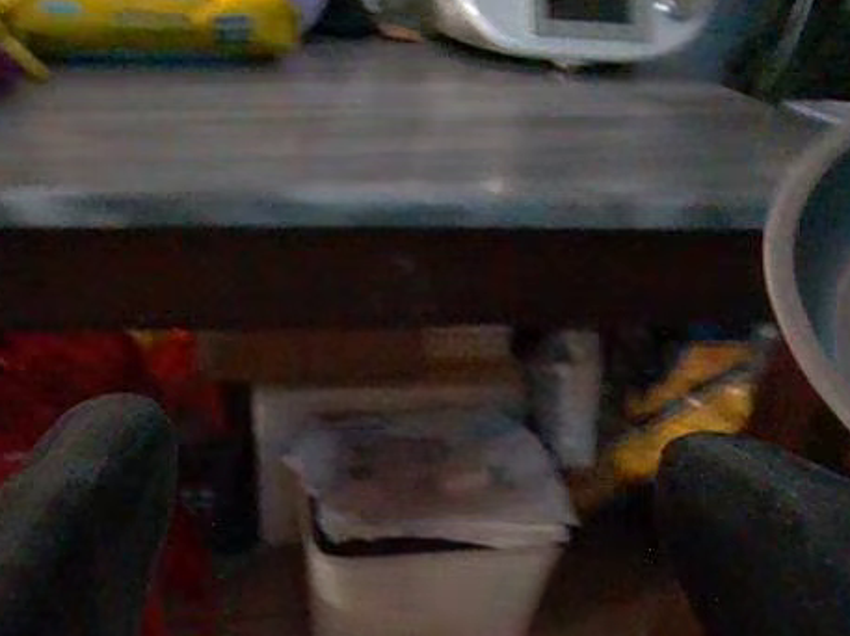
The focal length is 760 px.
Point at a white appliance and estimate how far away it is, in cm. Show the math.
Pixel: (560, 8)
Edge pixels: (434, 9), (711, 9)
Size in the image = 711 - 434 = 277 px
True size ~ 27.9 cm
Depth = focal length * true size / size in the image = 760 * 27.9 / 277 = 76.5 cm
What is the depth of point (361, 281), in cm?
44.9
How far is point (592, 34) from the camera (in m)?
0.753
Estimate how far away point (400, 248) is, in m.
0.436
